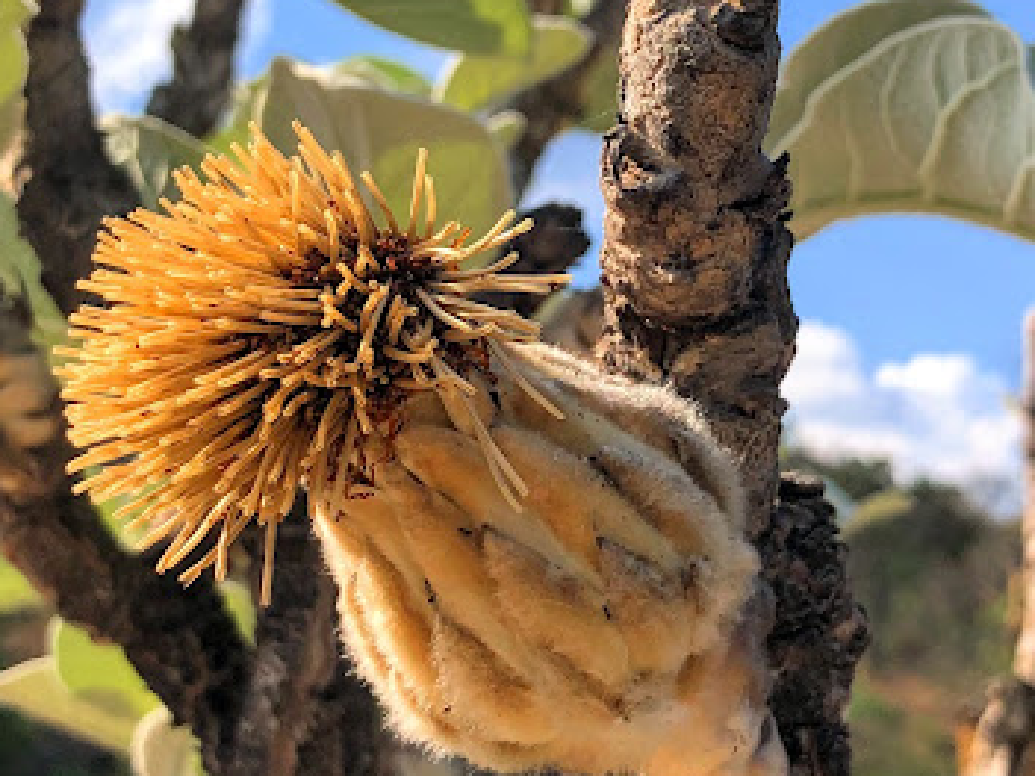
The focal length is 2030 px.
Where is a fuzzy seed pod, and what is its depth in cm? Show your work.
Location: (434, 479)
Edge pixels: (128, 219), (782, 774)
Apparent size = √((782 - 128)² + (774 - 219)²) = 858 px
Physical size ≈ 7.5 cm
Depth = focal length × physical size / apparent size = 2030 × 7.5 / 858 = 17.7 cm
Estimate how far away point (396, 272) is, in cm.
17.8
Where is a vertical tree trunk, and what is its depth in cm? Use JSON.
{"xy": [735, 358], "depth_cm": 20.0}
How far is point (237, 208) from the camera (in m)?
0.177
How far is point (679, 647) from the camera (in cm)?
18.0
